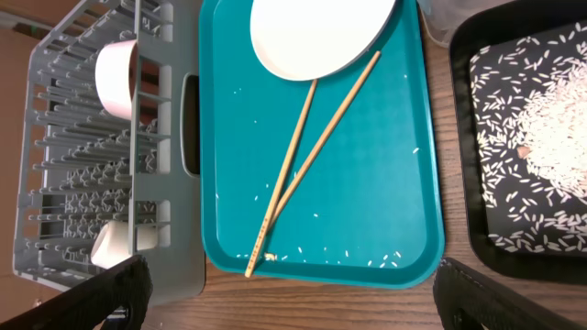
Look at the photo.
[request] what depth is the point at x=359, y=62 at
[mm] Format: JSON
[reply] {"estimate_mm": 307}
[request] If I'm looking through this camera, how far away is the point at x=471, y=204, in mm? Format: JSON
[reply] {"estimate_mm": 225}
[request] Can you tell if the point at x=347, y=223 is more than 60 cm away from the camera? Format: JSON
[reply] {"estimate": false}
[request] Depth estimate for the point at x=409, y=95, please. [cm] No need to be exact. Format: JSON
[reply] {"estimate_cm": 27}
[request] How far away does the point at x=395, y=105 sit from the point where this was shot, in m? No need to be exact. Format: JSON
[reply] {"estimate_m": 0.28}
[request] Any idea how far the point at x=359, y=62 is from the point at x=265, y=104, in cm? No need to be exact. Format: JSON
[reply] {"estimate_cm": 13}
